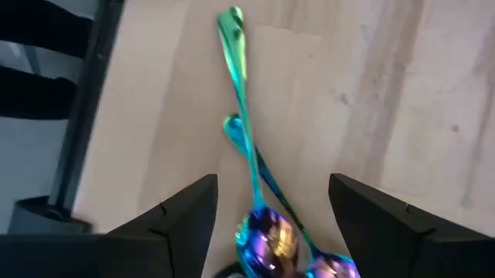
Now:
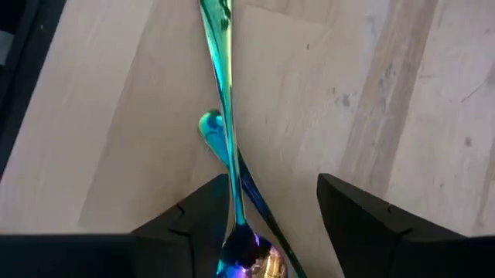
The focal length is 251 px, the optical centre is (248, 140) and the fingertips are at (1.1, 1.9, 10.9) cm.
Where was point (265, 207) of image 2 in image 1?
[278, 189]
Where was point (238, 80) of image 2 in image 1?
[253, 87]
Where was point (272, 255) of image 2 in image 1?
[286, 227]
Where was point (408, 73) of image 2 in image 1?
[399, 71]
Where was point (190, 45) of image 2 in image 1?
[213, 61]
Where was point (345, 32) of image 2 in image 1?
[341, 41]
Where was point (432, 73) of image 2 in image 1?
[420, 69]
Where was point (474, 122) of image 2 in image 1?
[460, 109]
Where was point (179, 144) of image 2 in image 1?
[208, 141]
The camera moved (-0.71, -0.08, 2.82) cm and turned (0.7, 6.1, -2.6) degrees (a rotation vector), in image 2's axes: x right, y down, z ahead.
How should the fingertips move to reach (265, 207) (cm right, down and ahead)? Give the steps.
Same point in image 1: (278, 189)
Lens distortion: small
Corrected for the turn = (278, 189) rotated by (-0.7, -6.1, 2.6) degrees = (249, 193)
Shift in x = 249 - 265 = -16 px
Pixels from centre = 249 - 248 = 1 px
Depth = (focal length · move right - pixels from centre · move ahead) / shift = (251 · (-0.71) - 1 · 2.82) / (-16) = (-178.21 - 2.82) / (-16) = -181.03 / (-16) = 11.3 cm
Right of the camera = (x - centre x) · depth / focal length = (265 - 248) · 11.3 / 251 = 0.8 cm
Down from the camera = (y - centre y) · depth / focal length = (207 - 140) · 11.3 / 251 = 3.0 cm
From the fingertips = (right, down, depth) - fingertips = (0.8, 3.0, 11.3) - (1.1, 1.9, 10.9) = (-0.3, 1.1, 0.4) cm
Is that point where the fingertips would close? maybe
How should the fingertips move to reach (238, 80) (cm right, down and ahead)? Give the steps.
Same point in image 1: (253, 87)
Lens distortion: small
Corrected for the turn = (253, 87) rotated by (-0.7, -6.1, 2.6) degrees = (229, 90)
Shift in y = 90 - 80 = 10 px
Pixels from centre = 90 - 140 = -50 px
Depth = (focal length · move down - pixels from centre · move ahead) / shift = (251 · (-0.08) - (-50) · 2.82) / 10 = (-20.08 - (-141)) / 10 = 120.92 / 10 = 12.1 cm
Right of the camera = (x - centre x) · depth / focal length = (238 - 248) · 12.1 / 251 = -0.5 cm
Down from the camera = (y - centre y) · depth / focal length = (80 - 140) · 12.1 / 251 = -2.9 cm
From the fingertips = (right, down, depth) - fingertips = (-0.5, -2.9, 12.1) - (1.1, 1.9, 10.9) = (-1.6, -4.8, 1.2) cm
Is that point where the fingertips would close? no
